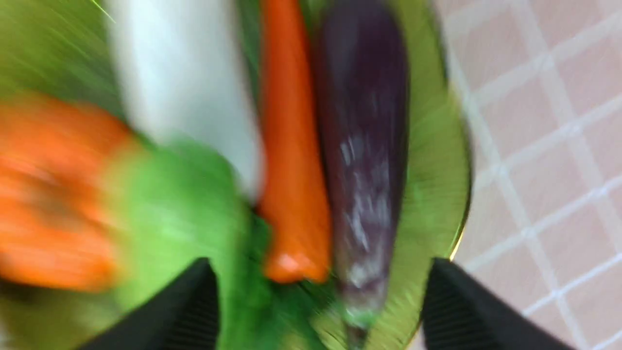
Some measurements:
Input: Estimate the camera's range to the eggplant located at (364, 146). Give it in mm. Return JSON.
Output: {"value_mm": 197}
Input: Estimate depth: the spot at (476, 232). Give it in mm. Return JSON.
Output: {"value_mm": 262}
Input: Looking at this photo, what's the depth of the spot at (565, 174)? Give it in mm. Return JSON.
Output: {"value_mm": 264}
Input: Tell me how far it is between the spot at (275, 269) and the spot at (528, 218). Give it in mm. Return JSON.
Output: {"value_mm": 159}
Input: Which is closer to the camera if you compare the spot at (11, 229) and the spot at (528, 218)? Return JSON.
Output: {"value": "spot at (11, 229)"}
